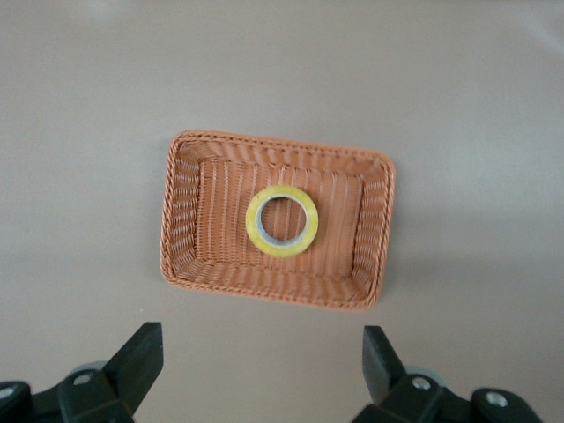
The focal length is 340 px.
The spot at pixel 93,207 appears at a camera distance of 0.59 m.
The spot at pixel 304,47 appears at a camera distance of 0.56 m.
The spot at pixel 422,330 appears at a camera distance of 0.59 m.
